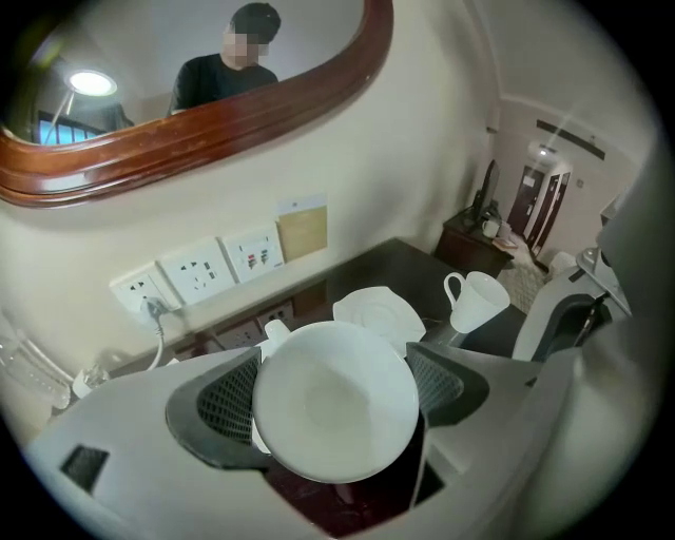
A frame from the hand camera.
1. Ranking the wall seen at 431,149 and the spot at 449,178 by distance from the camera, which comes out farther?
The spot at 449,178
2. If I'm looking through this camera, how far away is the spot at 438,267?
39.6 cm
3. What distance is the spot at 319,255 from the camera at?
34.9 cm
